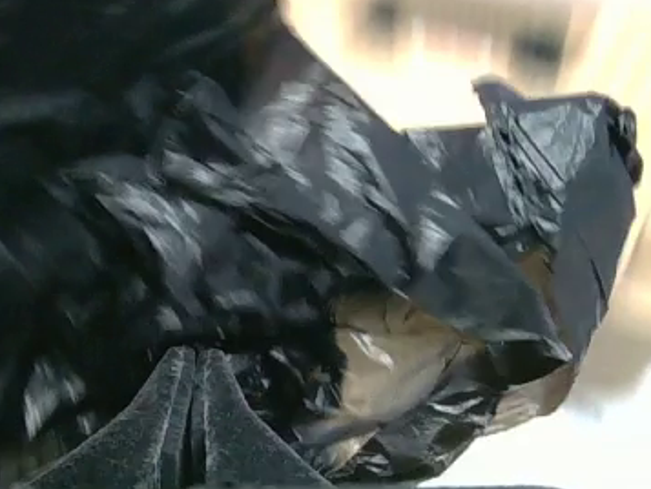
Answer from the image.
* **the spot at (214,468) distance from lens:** 0.083 m.
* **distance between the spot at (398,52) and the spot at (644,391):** 0.342 m.
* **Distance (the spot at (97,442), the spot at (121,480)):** 0.015 m.
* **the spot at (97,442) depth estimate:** 0.091 m.
